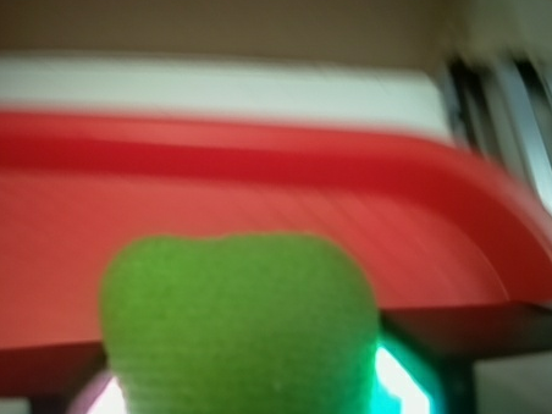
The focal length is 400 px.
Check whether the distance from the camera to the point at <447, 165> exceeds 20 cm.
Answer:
no
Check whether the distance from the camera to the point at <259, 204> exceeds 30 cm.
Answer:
no
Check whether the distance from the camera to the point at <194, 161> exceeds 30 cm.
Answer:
no
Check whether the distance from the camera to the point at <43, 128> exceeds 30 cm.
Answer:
no
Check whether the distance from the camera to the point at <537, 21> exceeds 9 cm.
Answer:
yes
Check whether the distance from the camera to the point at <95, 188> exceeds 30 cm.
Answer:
no
